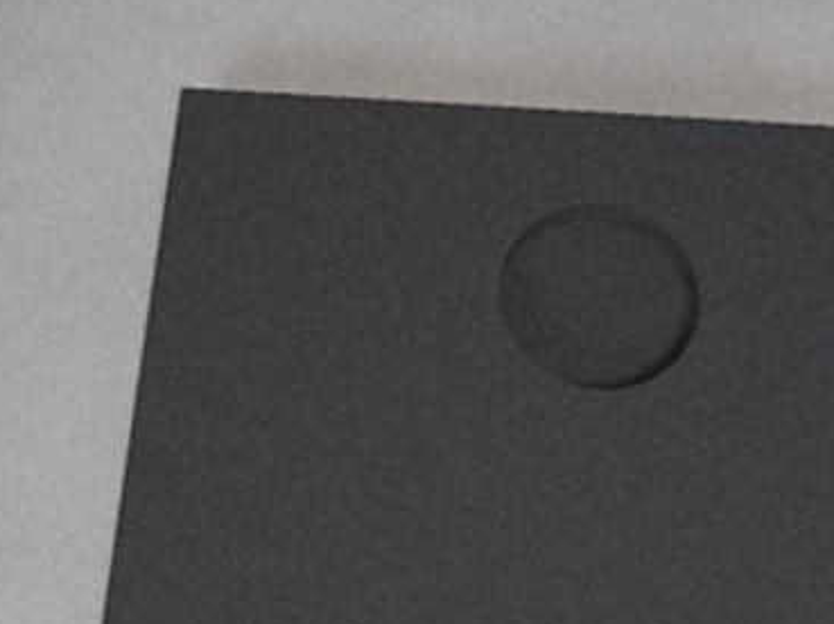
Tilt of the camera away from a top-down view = 22 deg
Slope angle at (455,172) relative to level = 0 deg
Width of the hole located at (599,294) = 51 mm
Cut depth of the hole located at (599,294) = 10 mm
